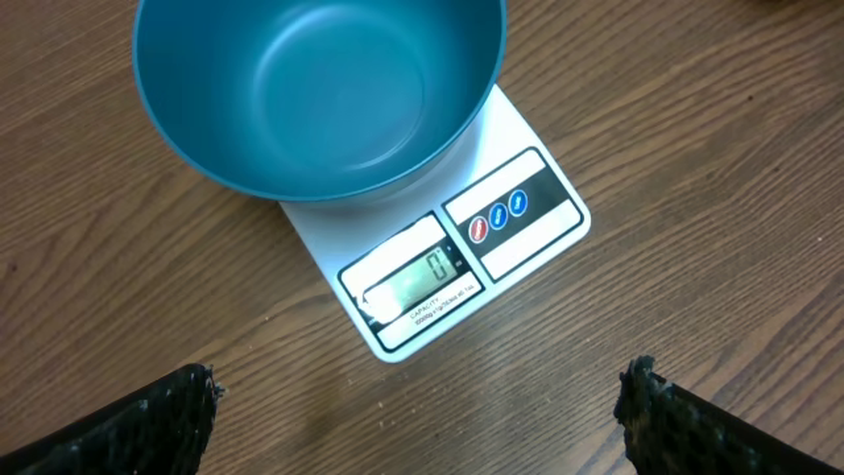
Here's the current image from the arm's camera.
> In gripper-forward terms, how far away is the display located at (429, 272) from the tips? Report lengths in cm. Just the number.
14.4
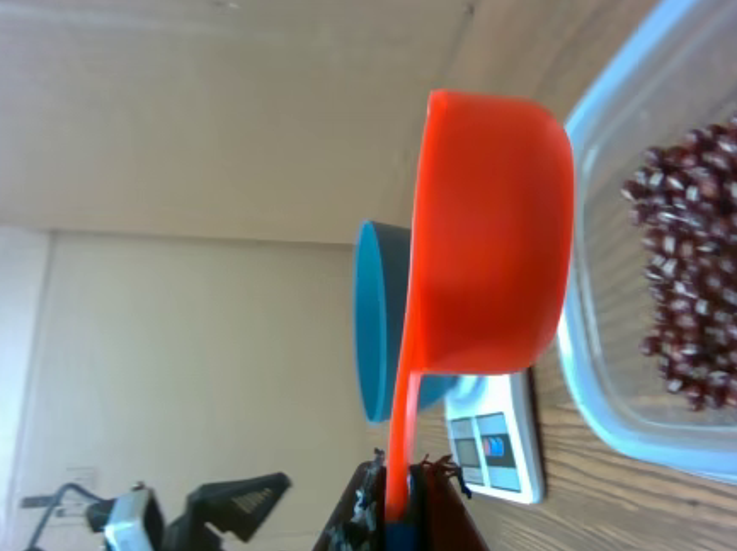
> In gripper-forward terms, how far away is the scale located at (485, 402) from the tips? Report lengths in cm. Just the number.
27.3
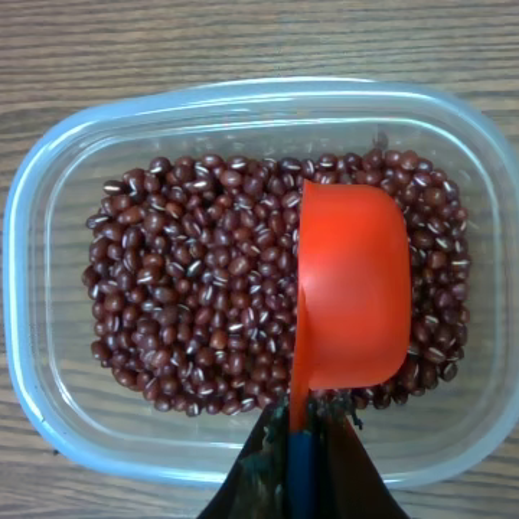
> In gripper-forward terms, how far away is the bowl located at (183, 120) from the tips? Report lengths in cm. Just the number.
7.3
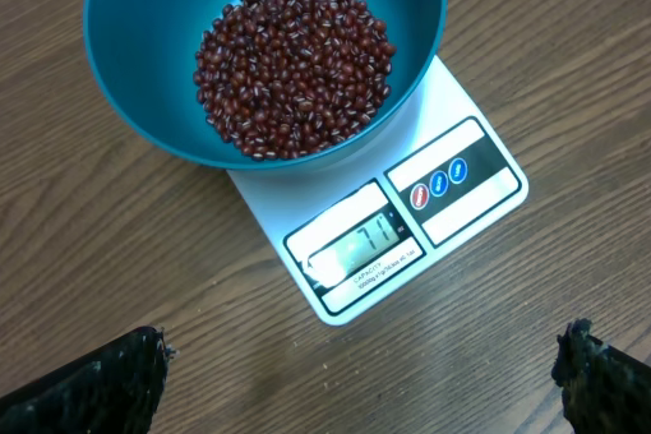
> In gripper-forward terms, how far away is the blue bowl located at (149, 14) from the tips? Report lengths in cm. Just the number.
17.2
